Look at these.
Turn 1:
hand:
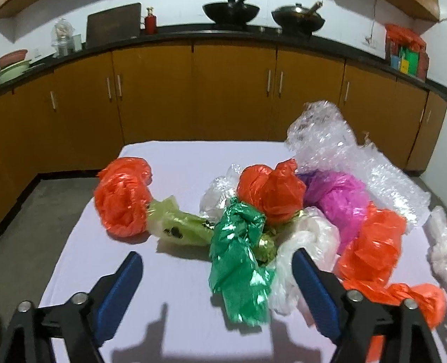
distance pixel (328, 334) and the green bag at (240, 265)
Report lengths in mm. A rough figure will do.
Around 86 millimetres, point to point.

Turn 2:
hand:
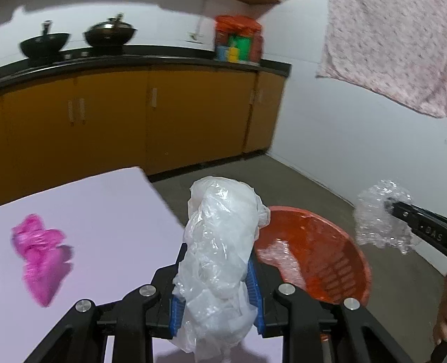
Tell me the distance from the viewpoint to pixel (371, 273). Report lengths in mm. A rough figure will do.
Approximately 892 millimetres.

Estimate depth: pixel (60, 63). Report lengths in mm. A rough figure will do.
Depth: 680 millimetres.

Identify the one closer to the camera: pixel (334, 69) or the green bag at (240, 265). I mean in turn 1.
That would be the green bag at (240, 265).

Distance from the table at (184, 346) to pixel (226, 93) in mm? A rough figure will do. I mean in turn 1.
Close to 998 millimetres.

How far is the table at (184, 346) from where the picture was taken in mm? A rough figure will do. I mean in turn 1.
The camera is 135 millimetres from the table at (184, 346).

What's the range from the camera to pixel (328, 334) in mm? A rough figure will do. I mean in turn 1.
Pixel (328, 334) sits about 60 millimetres away.

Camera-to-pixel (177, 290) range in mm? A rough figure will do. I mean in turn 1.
Somewhere near 179 millimetres.

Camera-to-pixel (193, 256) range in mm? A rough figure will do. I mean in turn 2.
Its depth is about 86 millimetres.

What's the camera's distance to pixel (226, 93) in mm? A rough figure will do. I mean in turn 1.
It's roughly 968 millimetres from the lens.

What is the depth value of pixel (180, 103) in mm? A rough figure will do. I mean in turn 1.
That's 983 millimetres.

